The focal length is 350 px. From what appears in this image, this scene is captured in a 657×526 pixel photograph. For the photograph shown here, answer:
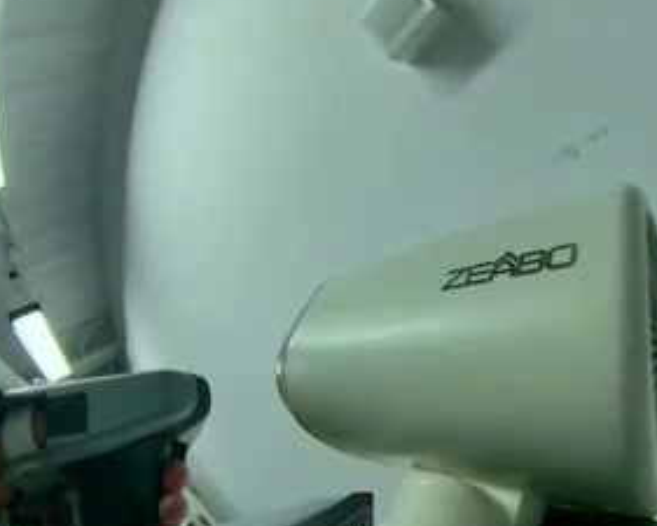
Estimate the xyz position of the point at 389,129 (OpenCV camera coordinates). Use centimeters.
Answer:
(7.2, -17.7, 46.5)

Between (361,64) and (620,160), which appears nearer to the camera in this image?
(620,160)

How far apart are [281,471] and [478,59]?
130.5 centimetres

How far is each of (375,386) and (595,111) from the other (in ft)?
1.152

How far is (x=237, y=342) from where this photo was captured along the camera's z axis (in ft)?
3.381

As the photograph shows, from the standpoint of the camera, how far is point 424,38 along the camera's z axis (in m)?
0.381

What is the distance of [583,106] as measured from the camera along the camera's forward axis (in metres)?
0.275

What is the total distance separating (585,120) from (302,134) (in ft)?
1.400

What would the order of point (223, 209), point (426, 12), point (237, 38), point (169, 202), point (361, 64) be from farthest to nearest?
point (169, 202)
point (223, 209)
point (237, 38)
point (361, 64)
point (426, 12)

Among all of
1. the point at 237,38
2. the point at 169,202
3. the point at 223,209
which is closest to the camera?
the point at 237,38

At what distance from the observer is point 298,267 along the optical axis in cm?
69.9

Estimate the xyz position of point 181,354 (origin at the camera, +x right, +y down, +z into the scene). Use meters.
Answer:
(-0.666, 0.377, 1.591)

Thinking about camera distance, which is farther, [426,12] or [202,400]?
[426,12]

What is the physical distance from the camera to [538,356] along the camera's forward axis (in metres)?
0.050

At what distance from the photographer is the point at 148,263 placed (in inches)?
59.16

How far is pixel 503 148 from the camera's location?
1.155 ft

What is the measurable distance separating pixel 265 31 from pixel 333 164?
285mm

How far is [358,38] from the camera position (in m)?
0.466

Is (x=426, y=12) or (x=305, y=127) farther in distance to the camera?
(x=305, y=127)

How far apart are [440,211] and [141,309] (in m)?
1.935

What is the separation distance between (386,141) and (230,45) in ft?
1.448

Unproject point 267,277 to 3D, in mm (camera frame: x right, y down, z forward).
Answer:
(-130, 28, 792)

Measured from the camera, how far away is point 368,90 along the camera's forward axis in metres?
0.475
